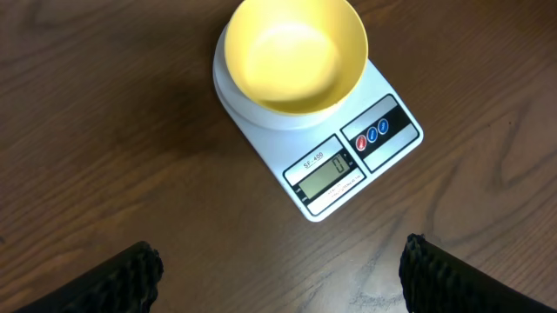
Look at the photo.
Operator question: is the white scale located at 325,157 to the gripper's left in this view?
(a) No
(b) Yes
-> a
If I want the jaws centered on the pale yellow bowl located at 297,40 vertically in the wrist view, how far up or down do I go?
(a) up: 0.053 metres
(b) down: 0.053 metres
-> a
Robot, how far forward along the tool axis is the white scale located at 325,157 from your fingertips?
(a) 0.183 metres
(b) 0.311 metres
-> a
